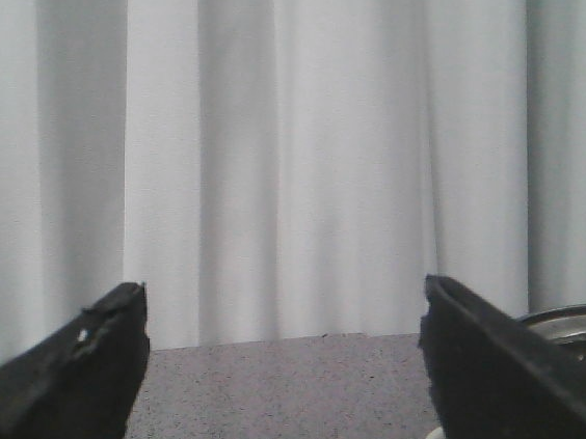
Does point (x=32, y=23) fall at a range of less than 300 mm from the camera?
Nope
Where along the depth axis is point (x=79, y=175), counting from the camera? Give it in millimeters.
Its depth is about 585 mm.
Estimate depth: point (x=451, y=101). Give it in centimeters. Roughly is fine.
Around 61 cm.
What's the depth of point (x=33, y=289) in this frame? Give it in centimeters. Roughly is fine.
Maybe 60 cm.
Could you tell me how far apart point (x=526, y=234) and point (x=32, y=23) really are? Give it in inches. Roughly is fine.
Approximately 24 in.
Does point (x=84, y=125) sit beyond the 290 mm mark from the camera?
Yep
